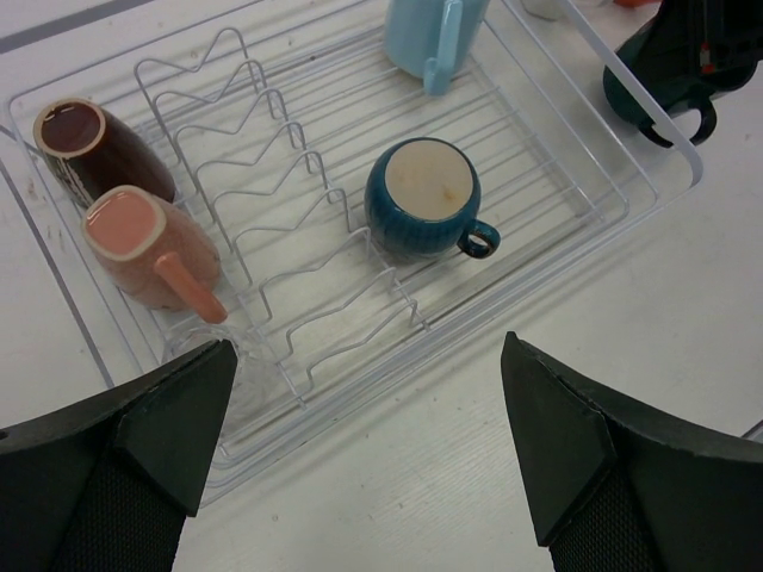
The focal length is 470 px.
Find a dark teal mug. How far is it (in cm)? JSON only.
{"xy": [422, 187], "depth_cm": 32.0}
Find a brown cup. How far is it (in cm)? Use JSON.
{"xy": [93, 154], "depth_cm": 28.0}
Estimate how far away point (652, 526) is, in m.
0.064
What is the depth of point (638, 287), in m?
0.418
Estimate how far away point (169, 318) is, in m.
0.363
